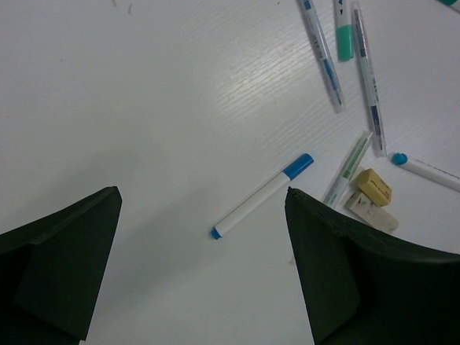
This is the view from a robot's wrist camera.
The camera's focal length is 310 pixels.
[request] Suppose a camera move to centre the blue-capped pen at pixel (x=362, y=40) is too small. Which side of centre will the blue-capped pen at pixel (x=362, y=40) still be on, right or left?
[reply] right
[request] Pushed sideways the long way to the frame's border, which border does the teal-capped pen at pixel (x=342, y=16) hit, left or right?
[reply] left
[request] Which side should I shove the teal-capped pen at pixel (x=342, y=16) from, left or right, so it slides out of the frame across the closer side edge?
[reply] left
